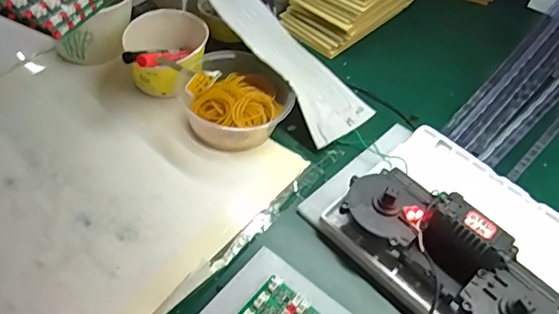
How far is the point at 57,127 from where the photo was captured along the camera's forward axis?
0.565 meters

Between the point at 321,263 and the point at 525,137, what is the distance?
316mm

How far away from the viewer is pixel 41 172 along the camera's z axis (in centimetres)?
52.9

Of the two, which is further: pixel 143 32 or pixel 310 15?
pixel 310 15

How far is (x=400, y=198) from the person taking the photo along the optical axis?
1.652 ft

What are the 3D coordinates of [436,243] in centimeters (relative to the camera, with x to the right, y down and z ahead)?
(15.0, 8.3, 48.1)

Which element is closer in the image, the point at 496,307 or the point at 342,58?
the point at 496,307

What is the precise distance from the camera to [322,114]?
0.610m

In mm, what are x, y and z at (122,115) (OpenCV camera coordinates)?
(-201, -53, 596)

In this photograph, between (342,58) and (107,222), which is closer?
(107,222)

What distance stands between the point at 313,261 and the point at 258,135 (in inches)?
6.41

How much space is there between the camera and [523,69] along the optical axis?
0.669m

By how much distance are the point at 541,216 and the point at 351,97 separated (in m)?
0.267

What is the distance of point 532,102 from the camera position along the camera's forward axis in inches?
25.50

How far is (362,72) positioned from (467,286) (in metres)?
0.369

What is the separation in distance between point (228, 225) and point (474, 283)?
24.4cm

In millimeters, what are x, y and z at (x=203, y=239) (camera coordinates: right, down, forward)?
(-80, 87, 503)

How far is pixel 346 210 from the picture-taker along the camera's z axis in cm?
50.1

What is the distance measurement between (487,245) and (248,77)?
1.121ft

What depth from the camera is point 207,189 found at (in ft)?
1.809

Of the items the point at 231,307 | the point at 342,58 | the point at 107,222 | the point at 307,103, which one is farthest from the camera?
the point at 342,58

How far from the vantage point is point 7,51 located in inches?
27.15

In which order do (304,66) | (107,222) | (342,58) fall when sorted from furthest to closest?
(342,58)
(304,66)
(107,222)
